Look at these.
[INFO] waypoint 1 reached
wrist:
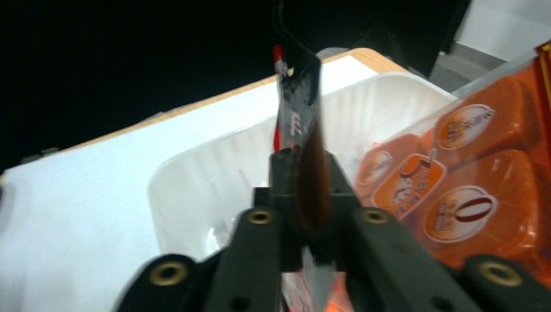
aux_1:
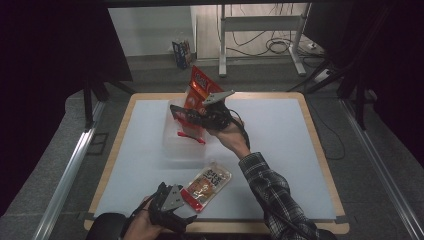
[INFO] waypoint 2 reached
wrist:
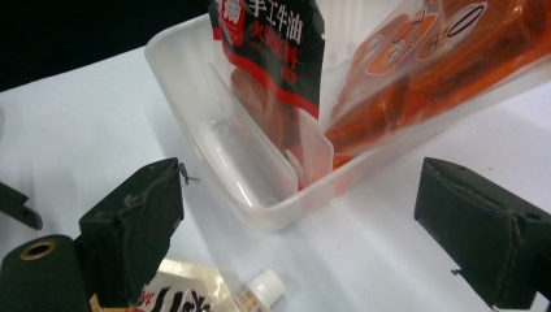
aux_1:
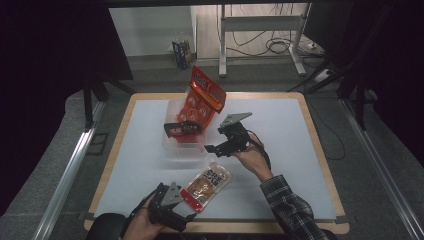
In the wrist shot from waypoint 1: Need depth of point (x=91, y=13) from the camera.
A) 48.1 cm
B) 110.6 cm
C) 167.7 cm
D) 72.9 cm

D

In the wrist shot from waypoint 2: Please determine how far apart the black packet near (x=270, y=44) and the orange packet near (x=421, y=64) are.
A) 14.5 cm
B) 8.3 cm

B

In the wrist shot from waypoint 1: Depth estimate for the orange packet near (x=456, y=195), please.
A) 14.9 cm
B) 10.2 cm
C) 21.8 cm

A

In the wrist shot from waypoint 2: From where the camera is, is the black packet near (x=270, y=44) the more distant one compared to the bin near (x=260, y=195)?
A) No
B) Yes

A

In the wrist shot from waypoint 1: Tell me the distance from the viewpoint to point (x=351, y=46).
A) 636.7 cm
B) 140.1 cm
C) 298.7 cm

B

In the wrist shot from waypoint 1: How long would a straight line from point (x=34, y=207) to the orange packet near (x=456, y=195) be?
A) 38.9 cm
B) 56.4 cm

A

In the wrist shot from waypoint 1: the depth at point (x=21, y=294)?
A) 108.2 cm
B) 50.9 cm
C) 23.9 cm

C

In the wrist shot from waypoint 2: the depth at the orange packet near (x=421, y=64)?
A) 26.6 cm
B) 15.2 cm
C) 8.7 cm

B

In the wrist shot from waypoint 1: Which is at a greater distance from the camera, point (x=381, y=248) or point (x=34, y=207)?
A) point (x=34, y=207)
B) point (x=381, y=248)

A

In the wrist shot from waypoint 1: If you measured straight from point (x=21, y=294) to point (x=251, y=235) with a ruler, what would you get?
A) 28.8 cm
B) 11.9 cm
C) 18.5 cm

A

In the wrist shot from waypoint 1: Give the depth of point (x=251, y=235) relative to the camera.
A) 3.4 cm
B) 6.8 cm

B

